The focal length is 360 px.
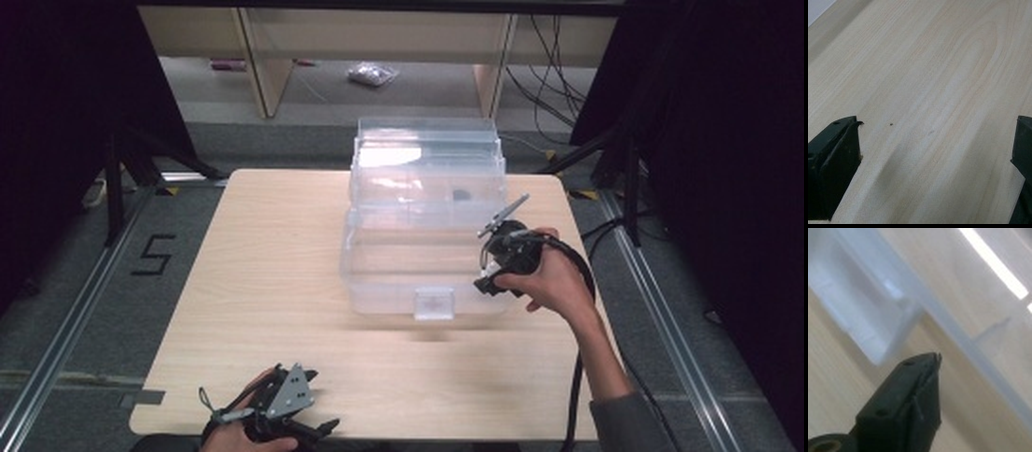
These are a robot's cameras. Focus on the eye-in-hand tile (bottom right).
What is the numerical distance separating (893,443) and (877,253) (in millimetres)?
86

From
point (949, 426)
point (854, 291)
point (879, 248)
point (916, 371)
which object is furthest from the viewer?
point (949, 426)

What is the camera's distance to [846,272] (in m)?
0.18

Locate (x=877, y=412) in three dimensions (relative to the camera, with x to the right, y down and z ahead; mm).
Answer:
(-8, 14, 74)

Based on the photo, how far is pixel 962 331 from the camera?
22.9 cm

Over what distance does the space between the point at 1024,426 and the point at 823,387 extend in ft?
0.42

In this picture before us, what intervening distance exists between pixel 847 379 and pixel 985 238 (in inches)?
5.01

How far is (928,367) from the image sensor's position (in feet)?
0.30

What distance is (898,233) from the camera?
0.25 meters

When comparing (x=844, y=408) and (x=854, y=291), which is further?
(x=844, y=408)

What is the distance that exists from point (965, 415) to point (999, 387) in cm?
2.8

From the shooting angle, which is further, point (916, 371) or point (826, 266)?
point (826, 266)

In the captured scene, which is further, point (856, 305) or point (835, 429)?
point (835, 429)

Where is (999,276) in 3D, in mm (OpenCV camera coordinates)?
(53, -42, 231)

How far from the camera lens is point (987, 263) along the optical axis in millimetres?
234

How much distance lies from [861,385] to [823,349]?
0.109 ft

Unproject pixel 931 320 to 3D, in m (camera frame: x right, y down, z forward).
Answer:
(0.008, -0.013, 0.234)

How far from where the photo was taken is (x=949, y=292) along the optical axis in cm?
23.5

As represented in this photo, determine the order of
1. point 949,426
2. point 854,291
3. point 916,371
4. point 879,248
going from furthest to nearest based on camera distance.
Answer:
point 949,426
point 854,291
point 879,248
point 916,371

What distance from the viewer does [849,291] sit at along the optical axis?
18.7 centimetres

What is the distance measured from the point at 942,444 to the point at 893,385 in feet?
0.48

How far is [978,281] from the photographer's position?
9.18 inches

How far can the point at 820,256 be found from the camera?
19.1 cm
